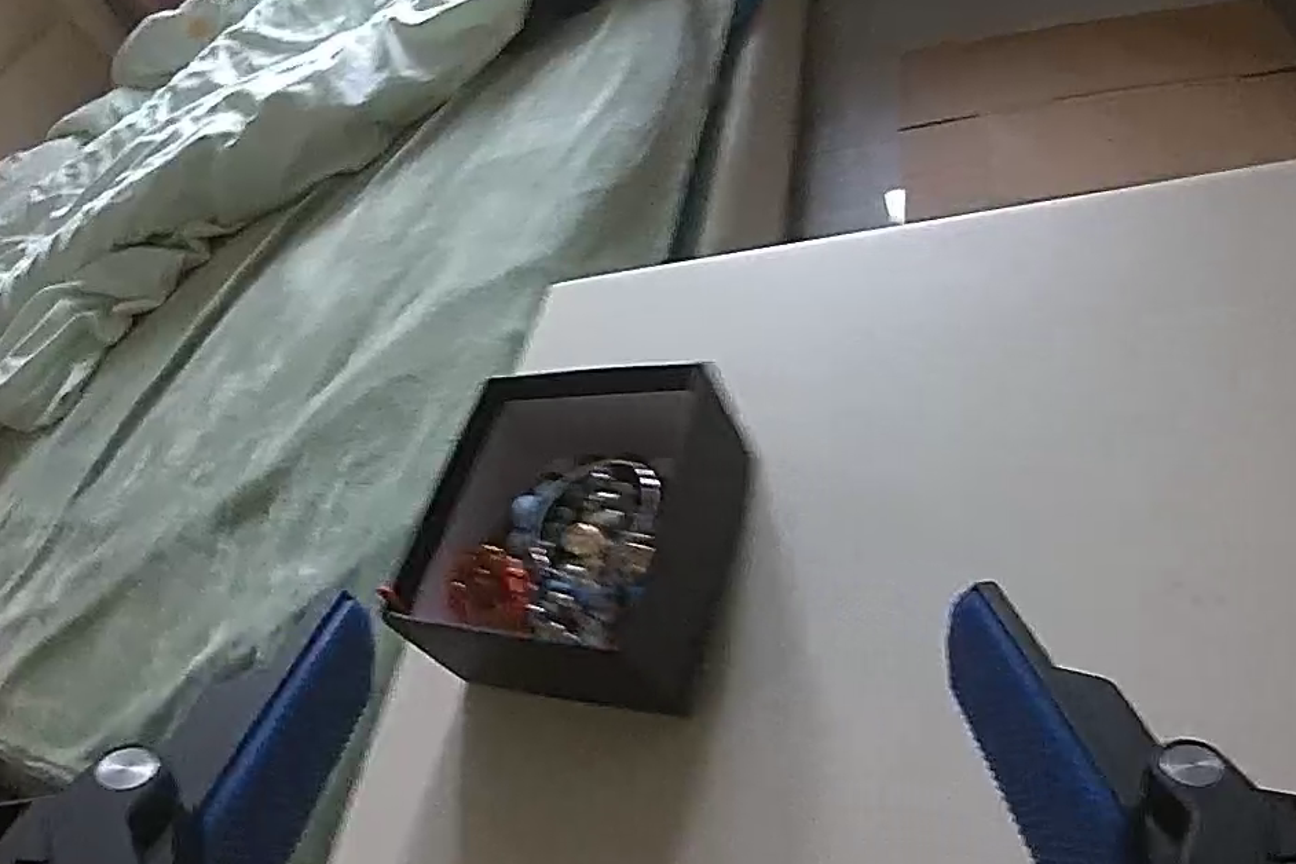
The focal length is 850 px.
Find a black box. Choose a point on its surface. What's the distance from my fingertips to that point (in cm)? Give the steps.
Where the fingertips would meet: pixel (664, 604), depth: about 12.9 cm
Black box: pixel (520, 424), depth: about 36.4 cm
Ahead = object depth - fingertip depth = 36.4 - 12.9 = 23.5 cm
Right of the fingertips: about -6.0 cm
Down from the fingertips: about -1.3 cm
Straight-line distance = sqrt(ahead^2 + right^2 + down^2) = sqrt(23.5^2 + (-6.0)^2 + (-1.3)^2) = 24.3 cm
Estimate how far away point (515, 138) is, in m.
0.666
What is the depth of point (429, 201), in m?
0.651
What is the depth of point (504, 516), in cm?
34.9
